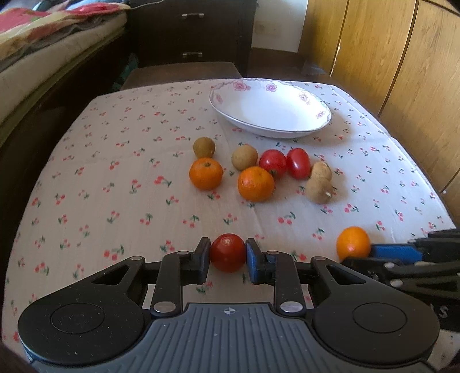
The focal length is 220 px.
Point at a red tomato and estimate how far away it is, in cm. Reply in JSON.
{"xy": [227, 252], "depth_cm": 13.6}
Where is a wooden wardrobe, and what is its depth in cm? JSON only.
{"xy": [388, 57], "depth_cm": 54.3}
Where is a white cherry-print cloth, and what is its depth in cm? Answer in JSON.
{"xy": [115, 172], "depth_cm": 21.8}
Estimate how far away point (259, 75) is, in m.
1.10
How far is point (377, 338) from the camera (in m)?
0.04
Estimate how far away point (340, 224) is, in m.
0.20
